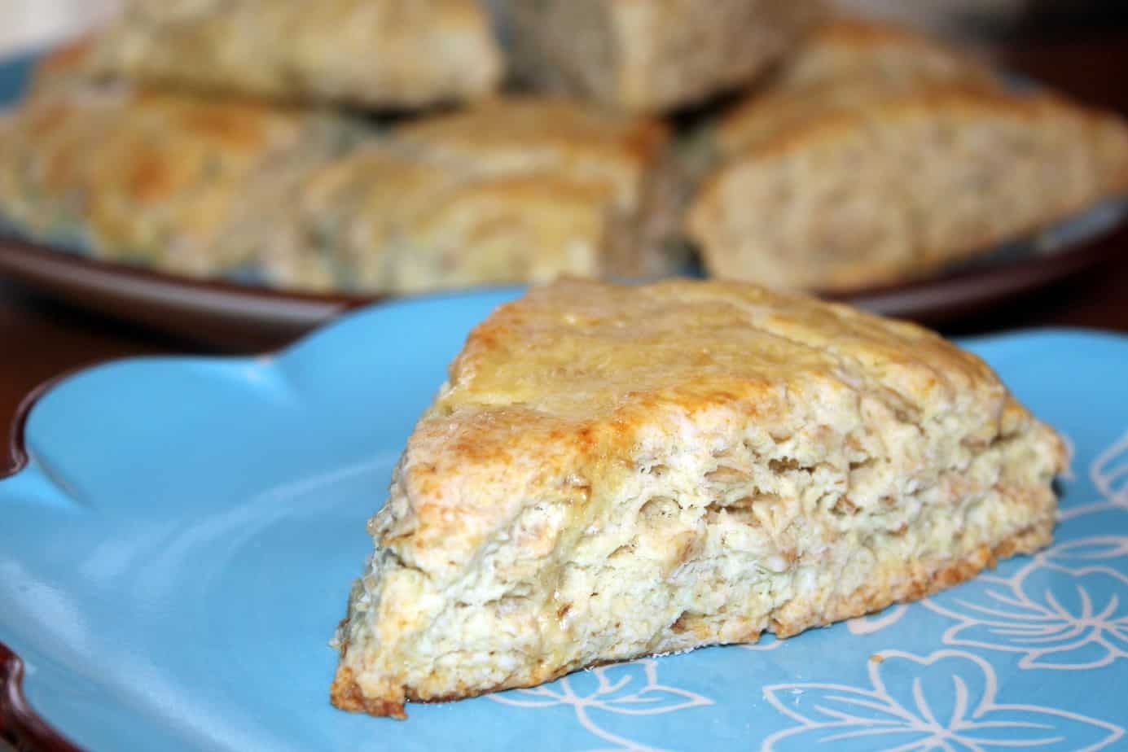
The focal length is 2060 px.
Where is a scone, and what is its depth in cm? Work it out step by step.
Pixel: (682, 489)
Edges: (371, 557), (1025, 410)
Apparent span = √((1025 − 371)² + (557 − 410)²) = 670 px
Real span ≈ 9.0 cm
Depth = focal length × real span / apparent span = 2060 × 9.0 / 670 = 27.7 cm
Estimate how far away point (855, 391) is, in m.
0.28
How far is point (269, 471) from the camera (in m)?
0.31
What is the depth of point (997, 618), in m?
0.28
